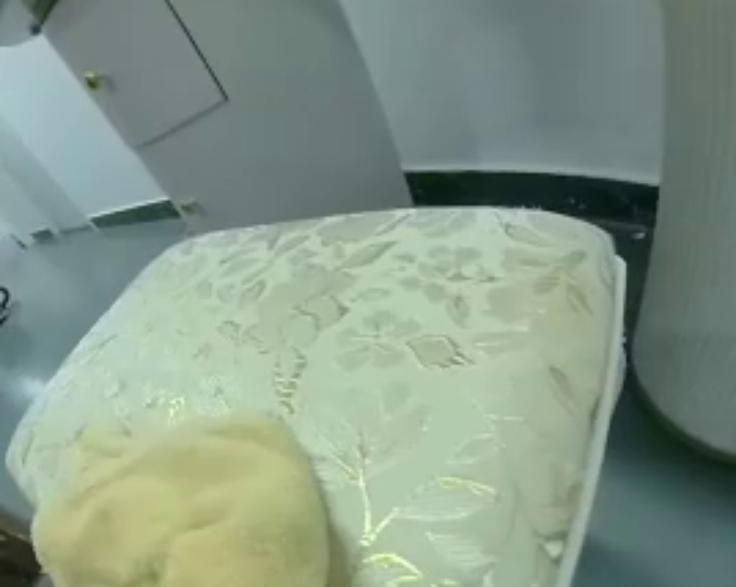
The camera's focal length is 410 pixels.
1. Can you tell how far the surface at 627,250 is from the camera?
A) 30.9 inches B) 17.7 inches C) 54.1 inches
A)
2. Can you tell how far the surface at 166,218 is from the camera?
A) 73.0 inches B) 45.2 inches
A)
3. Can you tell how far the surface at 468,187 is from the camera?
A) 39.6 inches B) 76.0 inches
A)
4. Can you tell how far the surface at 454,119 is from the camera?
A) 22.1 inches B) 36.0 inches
B)
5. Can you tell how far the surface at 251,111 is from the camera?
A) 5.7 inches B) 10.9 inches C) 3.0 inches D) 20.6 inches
D)
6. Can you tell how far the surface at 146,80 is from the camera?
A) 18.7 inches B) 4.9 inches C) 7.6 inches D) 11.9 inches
A)
